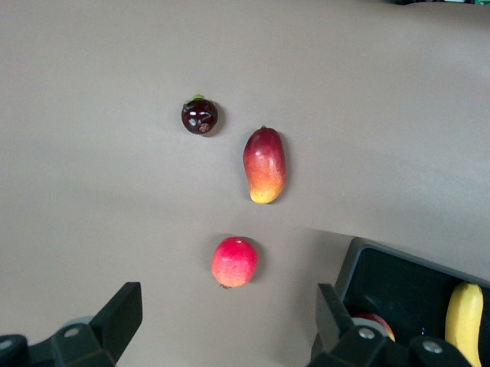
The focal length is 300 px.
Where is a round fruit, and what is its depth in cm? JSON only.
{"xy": [200, 112], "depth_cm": 48.2}
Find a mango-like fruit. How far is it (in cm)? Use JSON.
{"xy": [264, 160], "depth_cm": 45.8}
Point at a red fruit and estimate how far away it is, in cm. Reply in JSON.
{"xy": [233, 263], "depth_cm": 46.3}
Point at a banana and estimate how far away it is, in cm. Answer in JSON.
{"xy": [465, 309], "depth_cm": 42.6}
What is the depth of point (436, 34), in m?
0.45
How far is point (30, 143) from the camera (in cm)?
60.4
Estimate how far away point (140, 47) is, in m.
0.55
